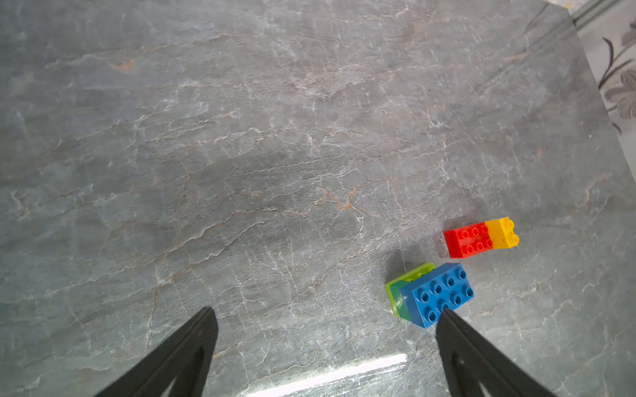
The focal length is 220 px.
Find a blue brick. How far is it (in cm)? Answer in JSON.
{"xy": [440, 290], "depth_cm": 20.3}
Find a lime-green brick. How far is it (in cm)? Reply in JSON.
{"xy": [394, 286], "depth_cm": 22.6}
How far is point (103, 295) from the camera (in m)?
0.174
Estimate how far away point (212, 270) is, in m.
0.197
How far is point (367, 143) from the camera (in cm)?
27.0
